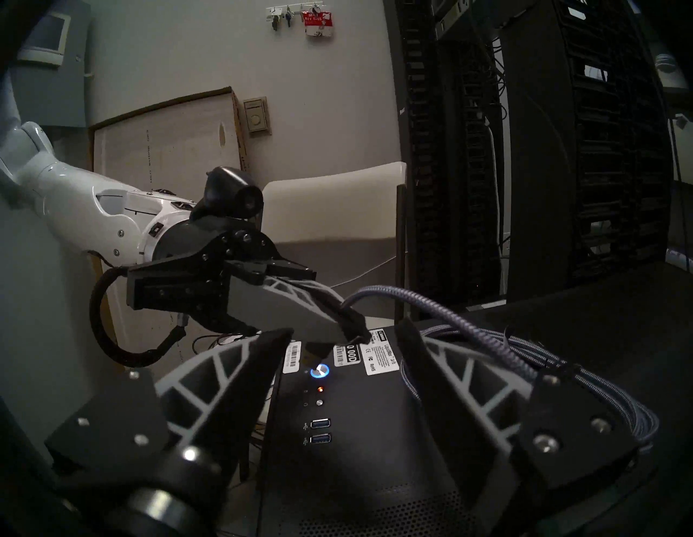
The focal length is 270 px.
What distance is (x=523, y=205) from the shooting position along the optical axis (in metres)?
0.40

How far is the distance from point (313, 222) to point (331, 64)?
632 millimetres

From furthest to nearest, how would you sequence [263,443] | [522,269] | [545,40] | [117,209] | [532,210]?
[522,269] > [532,210] > [545,40] > [117,209] > [263,443]

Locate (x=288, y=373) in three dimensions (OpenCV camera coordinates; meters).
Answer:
(-0.052, 0.107, 0.245)

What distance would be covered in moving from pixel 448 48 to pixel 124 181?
4.130ft

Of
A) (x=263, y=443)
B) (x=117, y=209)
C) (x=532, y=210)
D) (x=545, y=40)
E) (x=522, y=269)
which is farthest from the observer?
(x=522, y=269)

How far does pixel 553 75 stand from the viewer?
0.28m

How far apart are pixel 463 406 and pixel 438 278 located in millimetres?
1066

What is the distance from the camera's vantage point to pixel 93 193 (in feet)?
0.72

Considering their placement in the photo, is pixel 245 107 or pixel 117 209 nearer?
pixel 117 209

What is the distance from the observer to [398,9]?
2.498ft

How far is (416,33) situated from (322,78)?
0.37m

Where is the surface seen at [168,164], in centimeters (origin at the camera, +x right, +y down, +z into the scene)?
(-61.9, -34.8, 86.5)

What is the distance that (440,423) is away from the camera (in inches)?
2.89

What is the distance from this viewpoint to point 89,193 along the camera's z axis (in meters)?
0.22

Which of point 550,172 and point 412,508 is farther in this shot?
point 550,172

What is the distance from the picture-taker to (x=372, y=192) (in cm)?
72.5

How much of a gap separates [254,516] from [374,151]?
108.0 centimetres

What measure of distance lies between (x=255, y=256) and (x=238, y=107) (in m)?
0.97

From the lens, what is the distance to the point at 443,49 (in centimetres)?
79.9

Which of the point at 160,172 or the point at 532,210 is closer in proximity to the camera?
the point at 532,210

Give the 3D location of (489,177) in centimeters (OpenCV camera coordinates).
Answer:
(55.6, -32.3, 95.0)

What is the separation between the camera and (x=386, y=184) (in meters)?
0.70
